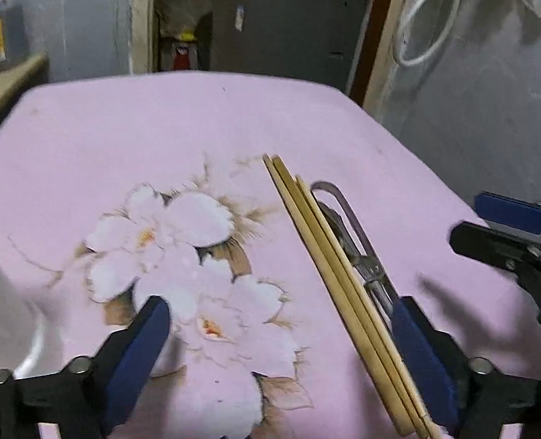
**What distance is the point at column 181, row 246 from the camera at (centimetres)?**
Roughly 18.5cm

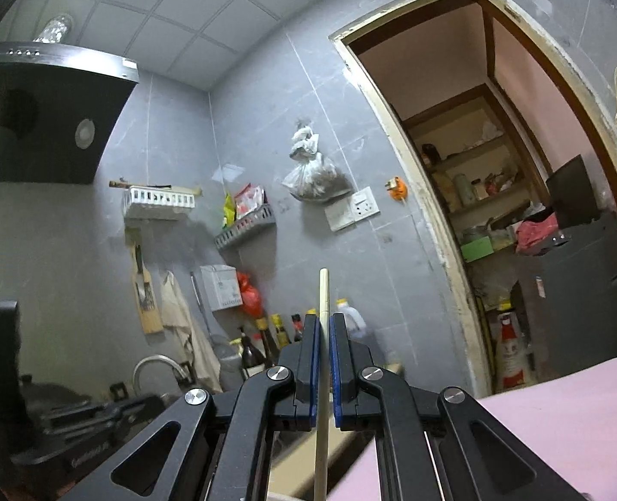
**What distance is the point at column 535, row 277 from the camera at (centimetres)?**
Roughly 83.5cm

